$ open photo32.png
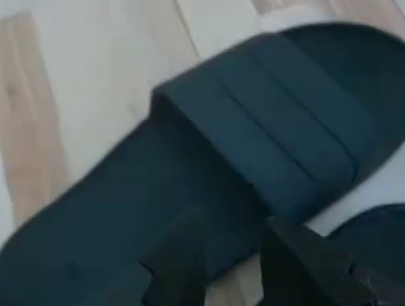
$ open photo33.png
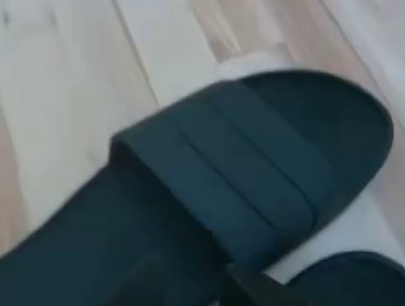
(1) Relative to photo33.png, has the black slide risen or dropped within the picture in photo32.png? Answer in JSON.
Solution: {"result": "risen"}
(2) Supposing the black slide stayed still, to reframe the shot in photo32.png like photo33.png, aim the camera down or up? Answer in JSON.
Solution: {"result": "up"}
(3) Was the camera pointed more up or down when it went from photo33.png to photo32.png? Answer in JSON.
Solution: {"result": "down"}
